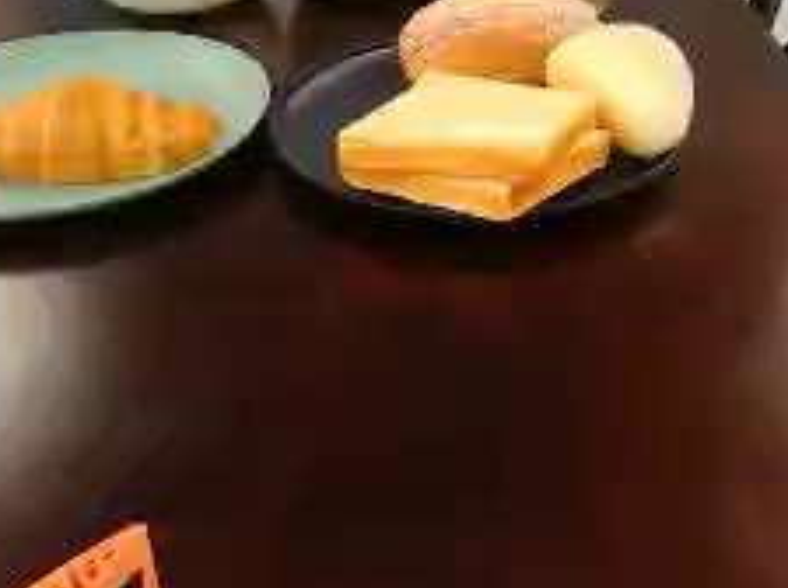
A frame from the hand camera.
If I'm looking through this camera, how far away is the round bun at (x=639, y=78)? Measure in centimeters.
47.0 cm
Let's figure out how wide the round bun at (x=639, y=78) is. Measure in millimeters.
61 mm
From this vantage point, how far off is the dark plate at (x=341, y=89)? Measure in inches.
21.9 in
